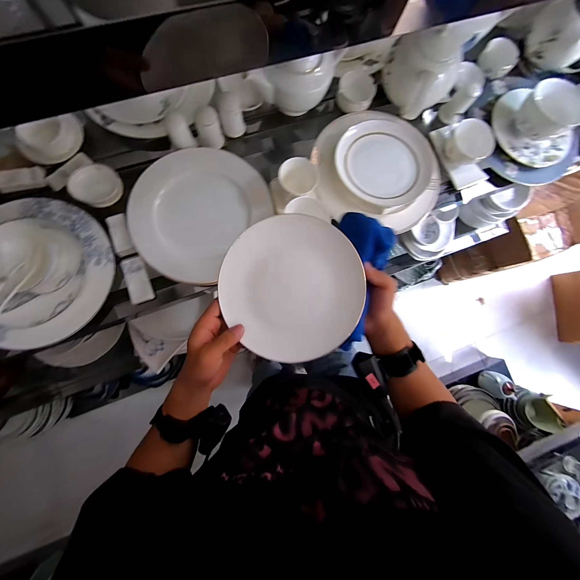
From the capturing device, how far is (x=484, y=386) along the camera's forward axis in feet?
4.281

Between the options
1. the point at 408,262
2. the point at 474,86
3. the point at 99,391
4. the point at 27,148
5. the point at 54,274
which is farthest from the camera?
the point at 99,391

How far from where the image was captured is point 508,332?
1.653 metres

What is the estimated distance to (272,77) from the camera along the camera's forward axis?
45.2 centimetres

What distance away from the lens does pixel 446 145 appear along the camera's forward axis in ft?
1.714

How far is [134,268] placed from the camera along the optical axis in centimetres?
45.8

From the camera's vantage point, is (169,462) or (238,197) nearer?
(169,462)

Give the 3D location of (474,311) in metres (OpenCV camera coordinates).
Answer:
(1.300, 0.150, 1.762)

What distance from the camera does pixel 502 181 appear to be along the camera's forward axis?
1.837ft

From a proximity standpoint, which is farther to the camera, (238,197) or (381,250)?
(238,197)

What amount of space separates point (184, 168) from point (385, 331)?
448 mm

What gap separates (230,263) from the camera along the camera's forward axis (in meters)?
0.329

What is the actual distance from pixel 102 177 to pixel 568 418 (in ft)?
6.864

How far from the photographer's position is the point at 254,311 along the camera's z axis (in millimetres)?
330

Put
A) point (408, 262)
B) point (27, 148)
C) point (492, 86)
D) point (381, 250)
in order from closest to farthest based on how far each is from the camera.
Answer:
point (381, 250)
point (27, 148)
point (492, 86)
point (408, 262)

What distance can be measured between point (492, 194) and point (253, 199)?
0.759 metres

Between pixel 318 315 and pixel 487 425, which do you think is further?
pixel 487 425

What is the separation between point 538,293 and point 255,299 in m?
2.051

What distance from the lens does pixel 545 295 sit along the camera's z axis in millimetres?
1587

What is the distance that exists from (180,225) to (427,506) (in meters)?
0.513

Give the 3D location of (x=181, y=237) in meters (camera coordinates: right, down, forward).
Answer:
(-0.203, -0.099, 0.469)

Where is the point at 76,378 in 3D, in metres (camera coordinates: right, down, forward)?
(-0.833, 0.348, 0.979)

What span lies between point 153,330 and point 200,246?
293mm
